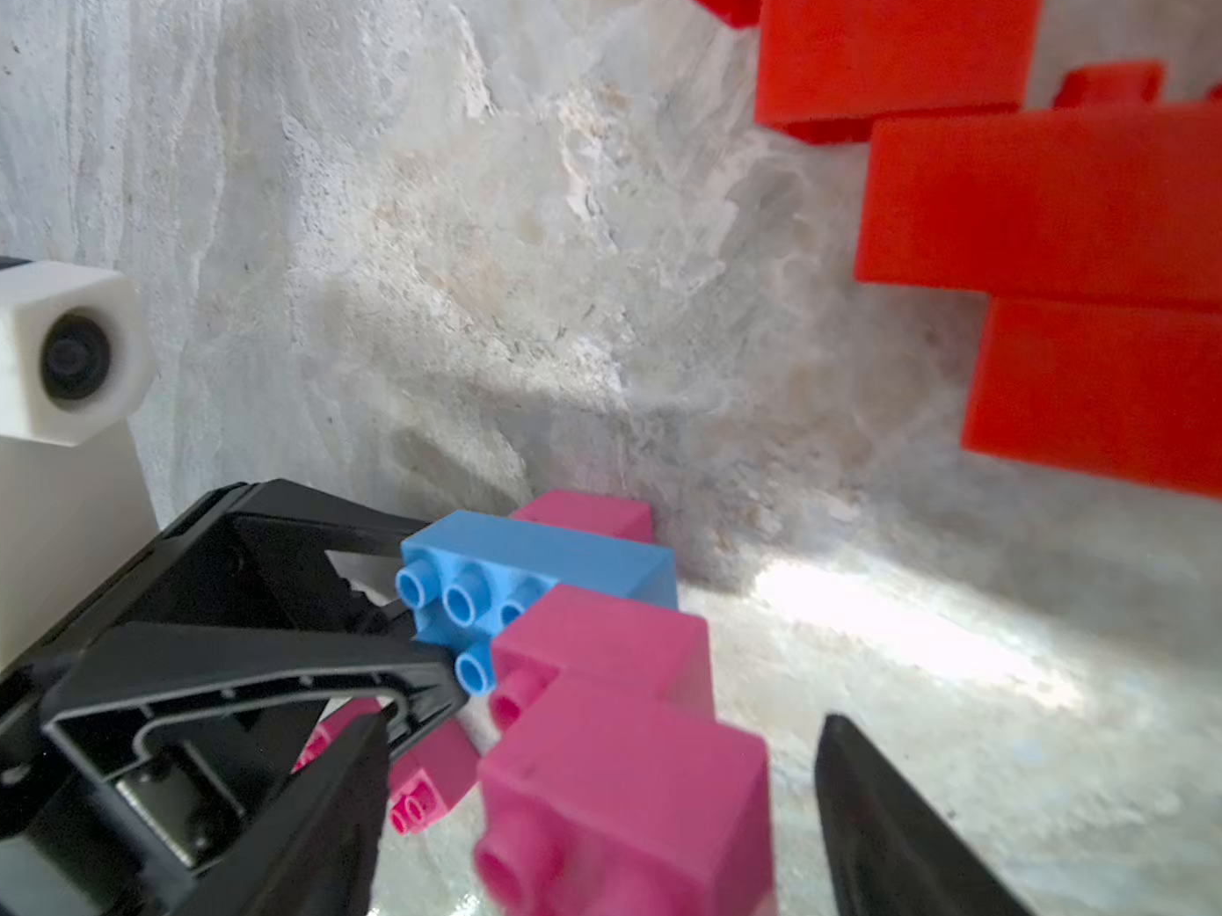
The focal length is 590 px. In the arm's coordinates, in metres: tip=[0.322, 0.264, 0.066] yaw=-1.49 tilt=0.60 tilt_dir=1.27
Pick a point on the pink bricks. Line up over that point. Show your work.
Pink bricks: pixel (607, 657)
Going straight down, the gripper lands at: (615, 747)
Error right in the image: about -0.003 m
Error up in the image: about 0.013 m
Image right, in the arm's axes = (cos(yaw), sin(yaw)) = (cos(-1.49), sin(-1.49)) = (0.081, -0.997)
Image up, in the arm's axes = (-sin(yaw), cos(yaw)) = (0.997, 0.081)
Move = error right * image right + error up * image up = -0.003 * (0.081, -0.997) + 0.013 * (0.997, 0.081) = (0.013, 0.004) m
Target = tip + move = (0.322, 0.264) + (0.013, 0.004) = (0.335, 0.268) m
Distance to move = sqrt(0.013^2 + 0.004^2) = 0.014 m
Lined up before moving (within 0.02 m)? 0.014 < 0.02, so yes
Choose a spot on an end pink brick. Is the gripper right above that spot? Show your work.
End pink brick: pixel (627, 795)
Going straight down, the gripper lands at: (615, 747)
Error right in the image: about 0.012 m
Error up in the image: about 0.012 m (measured parallel to the ground, though from here the point appears below the landing spot)
Image right, in the arm's axes = (cos(yaw), sin(yaw)) = (cos(-1.49), sin(-1.49)) = (0.081, -0.997)
Image up, in the arm's axes = (-sin(yaw), cos(yaw)) = (0.997, 0.081)
Move = error right * image right + error up * image up = 0.012 * (0.081, -0.997) + 0.012 * (0.997, 0.081) = (0.013, -0.011) m
Target = tip + move = (0.322, 0.264) + (0.013, -0.011) = (0.335, 0.253) m
Distance to move = sqrt(0.013^2 + (-0.011)^2) = 0.017 m
Lined up (within 0.02 m)? 0.017 < 0.02, so yes
